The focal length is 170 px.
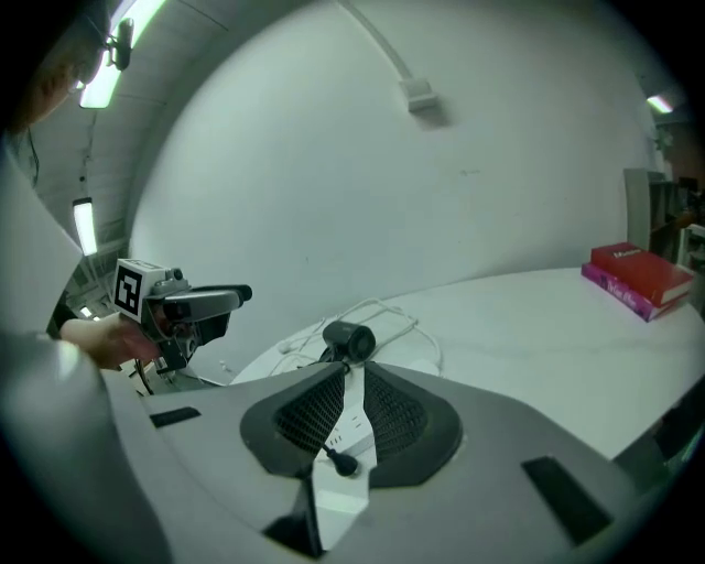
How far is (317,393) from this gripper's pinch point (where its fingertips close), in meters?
0.036

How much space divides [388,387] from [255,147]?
2.612ft

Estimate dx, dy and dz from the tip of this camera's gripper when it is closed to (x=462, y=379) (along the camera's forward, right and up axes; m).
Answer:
(0.105, 0.176, -0.100)

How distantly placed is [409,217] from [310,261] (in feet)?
1.205

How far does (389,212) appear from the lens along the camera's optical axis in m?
0.471

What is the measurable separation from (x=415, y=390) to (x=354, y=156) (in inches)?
22.17

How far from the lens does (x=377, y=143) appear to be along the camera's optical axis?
0.403 m

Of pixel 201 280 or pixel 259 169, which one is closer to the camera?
pixel 259 169

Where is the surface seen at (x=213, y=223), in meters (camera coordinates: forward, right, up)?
(0.643, -0.686, 0.288)

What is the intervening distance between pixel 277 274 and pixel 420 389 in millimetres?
681

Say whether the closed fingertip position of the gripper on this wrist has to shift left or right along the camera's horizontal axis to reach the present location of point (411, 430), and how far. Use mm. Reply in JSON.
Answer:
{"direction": "right", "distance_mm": 33}

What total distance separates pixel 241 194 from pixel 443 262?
2.617ft

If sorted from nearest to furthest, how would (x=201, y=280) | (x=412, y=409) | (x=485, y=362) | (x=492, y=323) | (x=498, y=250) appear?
(x=412, y=409) → (x=485, y=362) → (x=492, y=323) → (x=498, y=250) → (x=201, y=280)

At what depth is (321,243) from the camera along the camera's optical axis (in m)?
0.557

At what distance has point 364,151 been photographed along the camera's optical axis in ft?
1.378

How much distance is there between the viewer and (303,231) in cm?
55.6

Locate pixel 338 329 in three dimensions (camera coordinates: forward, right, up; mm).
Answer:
(346, -32, -102)

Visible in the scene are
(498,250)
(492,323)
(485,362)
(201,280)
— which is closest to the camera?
(485,362)

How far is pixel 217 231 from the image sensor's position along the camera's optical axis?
65.4 centimetres

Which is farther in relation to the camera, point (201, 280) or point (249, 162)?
point (201, 280)

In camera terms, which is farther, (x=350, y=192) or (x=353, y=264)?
(x=353, y=264)

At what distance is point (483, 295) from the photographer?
378 mm

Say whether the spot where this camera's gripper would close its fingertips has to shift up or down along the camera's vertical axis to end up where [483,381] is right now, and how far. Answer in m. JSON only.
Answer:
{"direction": "down", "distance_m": 0.097}

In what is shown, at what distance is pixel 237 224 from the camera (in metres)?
0.610

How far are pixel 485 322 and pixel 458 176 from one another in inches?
15.75

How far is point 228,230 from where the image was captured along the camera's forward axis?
634 millimetres

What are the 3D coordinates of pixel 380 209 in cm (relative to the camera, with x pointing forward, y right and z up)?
(47.5, 8.0, 21.8)
